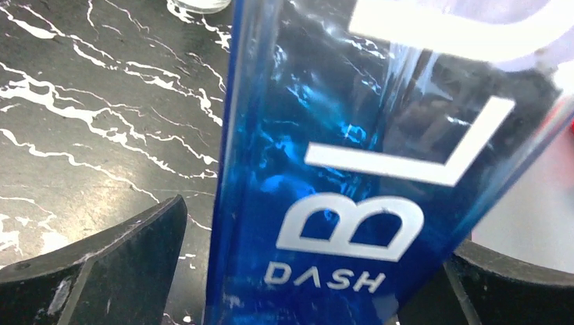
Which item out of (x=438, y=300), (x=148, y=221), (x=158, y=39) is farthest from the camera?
(x=158, y=39)

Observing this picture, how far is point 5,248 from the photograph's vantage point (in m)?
0.20

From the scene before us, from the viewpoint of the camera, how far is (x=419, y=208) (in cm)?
6.2

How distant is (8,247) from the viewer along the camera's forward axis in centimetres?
19.9

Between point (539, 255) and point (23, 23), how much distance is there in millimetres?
624

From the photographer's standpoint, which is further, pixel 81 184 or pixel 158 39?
pixel 158 39

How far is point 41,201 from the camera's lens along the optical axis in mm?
217

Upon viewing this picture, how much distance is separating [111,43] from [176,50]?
5.5 centimetres

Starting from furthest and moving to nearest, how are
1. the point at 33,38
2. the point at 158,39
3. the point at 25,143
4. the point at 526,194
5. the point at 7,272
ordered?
the point at 526,194, the point at 158,39, the point at 33,38, the point at 25,143, the point at 7,272

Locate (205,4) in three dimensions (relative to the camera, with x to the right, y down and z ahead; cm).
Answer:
(-8.1, -15.8, 33.8)

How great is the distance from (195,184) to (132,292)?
0.18 metres

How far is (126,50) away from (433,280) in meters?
0.30

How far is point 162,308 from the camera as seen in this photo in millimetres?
123

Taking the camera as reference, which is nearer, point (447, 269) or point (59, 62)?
point (447, 269)

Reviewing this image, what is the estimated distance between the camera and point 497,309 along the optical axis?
6.4 centimetres

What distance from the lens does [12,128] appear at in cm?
22.6

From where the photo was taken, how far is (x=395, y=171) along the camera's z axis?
0.188 ft

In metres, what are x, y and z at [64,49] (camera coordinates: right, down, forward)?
(-0.177, -0.090, 0.266)

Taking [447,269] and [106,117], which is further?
[106,117]

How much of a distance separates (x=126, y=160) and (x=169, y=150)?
0.110ft

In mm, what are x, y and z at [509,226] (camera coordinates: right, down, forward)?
(297, 86, 446)

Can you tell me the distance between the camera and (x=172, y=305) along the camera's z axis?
22.7 centimetres

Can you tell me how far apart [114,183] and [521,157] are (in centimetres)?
24.9
